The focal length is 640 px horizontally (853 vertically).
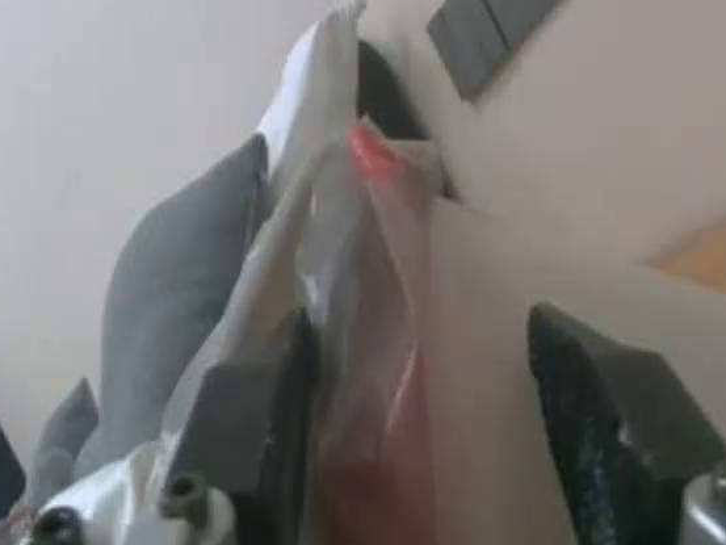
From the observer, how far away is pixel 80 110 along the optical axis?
152.7 cm

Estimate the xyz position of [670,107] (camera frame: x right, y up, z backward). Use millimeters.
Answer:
(318, 128, -668)

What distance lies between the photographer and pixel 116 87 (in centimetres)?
138.0

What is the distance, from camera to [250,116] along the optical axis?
1.111m

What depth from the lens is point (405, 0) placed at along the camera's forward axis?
0.856 m

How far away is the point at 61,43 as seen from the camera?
149.8 cm

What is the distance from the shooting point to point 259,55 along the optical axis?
1.062m

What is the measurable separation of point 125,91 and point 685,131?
1.098 meters

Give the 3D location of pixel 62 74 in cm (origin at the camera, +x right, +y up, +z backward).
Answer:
(-70.7, 34.7, -153.5)

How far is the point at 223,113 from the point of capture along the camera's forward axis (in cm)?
115.6

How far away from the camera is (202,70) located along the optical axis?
1.166 metres

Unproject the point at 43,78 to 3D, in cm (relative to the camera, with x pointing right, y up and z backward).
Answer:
(-78.6, 35.6, -160.8)

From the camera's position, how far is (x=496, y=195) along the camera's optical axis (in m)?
0.840

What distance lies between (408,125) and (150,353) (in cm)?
46.9

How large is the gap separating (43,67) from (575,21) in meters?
1.343

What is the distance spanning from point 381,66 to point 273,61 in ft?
0.704

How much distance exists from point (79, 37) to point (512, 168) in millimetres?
1052
